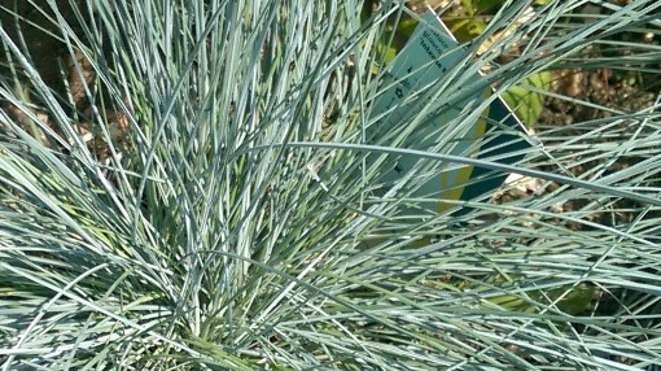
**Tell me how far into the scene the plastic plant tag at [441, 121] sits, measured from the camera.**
I'd say 71.4 centimeters.

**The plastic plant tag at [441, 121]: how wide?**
Roughly 7.0 centimeters.

